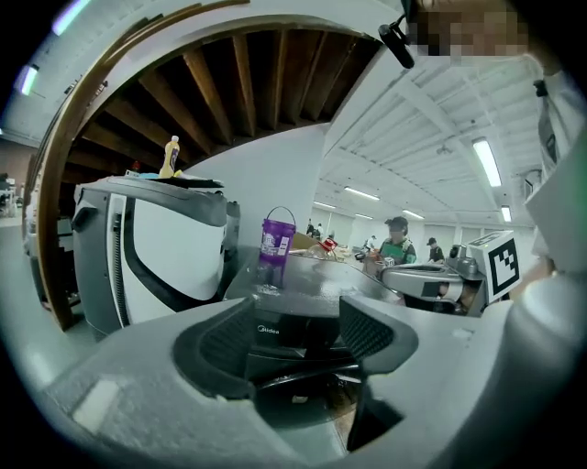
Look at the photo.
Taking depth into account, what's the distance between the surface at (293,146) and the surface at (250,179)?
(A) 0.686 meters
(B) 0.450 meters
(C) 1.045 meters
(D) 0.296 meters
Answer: (A) 0.686 meters
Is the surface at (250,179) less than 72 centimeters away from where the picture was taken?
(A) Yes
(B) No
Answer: (B) No
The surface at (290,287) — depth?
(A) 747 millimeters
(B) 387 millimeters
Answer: (B) 387 millimeters
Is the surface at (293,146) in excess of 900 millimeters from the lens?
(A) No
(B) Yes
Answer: (B) Yes
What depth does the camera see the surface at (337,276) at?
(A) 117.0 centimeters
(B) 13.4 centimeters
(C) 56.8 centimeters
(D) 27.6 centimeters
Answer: (C) 56.8 centimeters
